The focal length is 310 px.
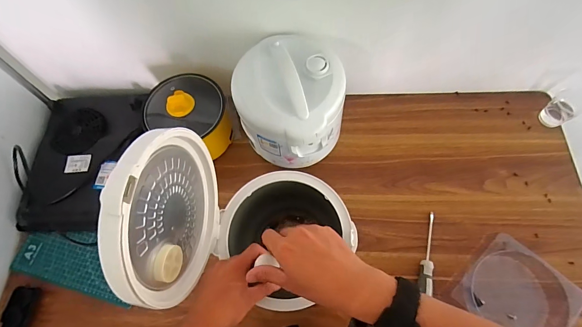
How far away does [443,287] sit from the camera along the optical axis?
0.575m

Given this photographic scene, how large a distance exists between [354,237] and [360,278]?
0.157 metres

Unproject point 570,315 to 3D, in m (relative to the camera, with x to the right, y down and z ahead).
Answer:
(0.472, 0.256, 0.517)

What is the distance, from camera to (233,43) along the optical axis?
73.5 cm

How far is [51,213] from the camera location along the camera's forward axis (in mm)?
671

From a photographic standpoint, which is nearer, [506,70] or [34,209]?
[34,209]

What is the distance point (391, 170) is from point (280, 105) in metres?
0.315

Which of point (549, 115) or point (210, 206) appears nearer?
point (210, 206)

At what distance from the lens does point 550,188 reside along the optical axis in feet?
2.109

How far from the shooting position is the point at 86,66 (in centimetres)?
74.9

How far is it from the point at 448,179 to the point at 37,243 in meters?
0.909

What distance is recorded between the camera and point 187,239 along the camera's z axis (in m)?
0.405

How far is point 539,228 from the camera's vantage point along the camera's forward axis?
2.016 ft

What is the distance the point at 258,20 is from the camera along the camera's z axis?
721mm

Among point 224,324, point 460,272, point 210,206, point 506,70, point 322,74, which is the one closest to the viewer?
point 224,324

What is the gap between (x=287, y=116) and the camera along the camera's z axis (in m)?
0.511

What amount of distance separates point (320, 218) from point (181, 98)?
0.360m

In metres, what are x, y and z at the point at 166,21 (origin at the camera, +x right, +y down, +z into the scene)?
(-0.265, -0.302, 0.654)

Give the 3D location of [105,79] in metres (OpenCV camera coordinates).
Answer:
(-0.470, -0.212, 0.779)

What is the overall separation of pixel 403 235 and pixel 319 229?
0.336 m

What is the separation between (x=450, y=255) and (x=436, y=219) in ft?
0.238

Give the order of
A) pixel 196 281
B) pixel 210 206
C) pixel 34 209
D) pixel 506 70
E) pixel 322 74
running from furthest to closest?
pixel 506 70 → pixel 34 209 → pixel 322 74 → pixel 210 206 → pixel 196 281
